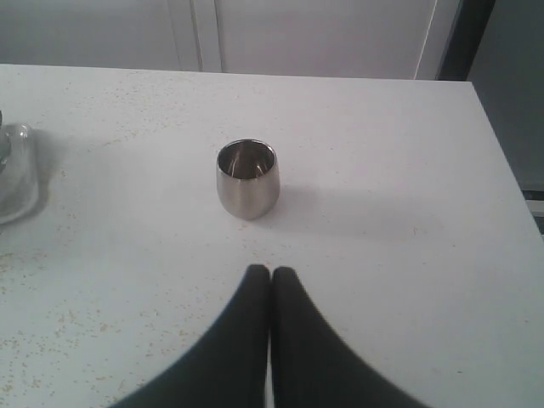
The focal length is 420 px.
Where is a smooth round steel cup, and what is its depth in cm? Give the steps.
Pixel: (240, 182)
Opposite edges: (248, 139), (248, 219)
Size in the image = 219 − 139 = 80 px
Actual size ≈ 9.3 cm
Depth = focal length × actual size / size in the image = 420 × 9.3 / 80 = 48.8 cm
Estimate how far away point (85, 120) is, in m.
0.644
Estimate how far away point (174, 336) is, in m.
0.405
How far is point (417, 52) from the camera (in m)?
1.088
